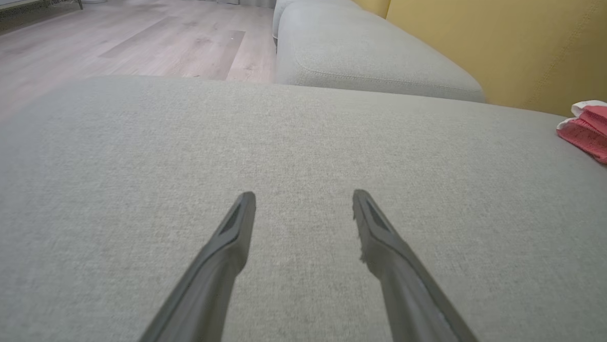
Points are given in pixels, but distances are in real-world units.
Q1. For the log: distance between pixel [88, 97] and pixel [456, 0]?
A1. 45.7 in.

Q2. From the camera's point of view, is pixel [267, 189] more than 4 in away? (Y/N)
A2. Y.

Q3. Give the 3D distance separating pixel [300, 272] and pixel [412, 73].
A3. 25.8 in.

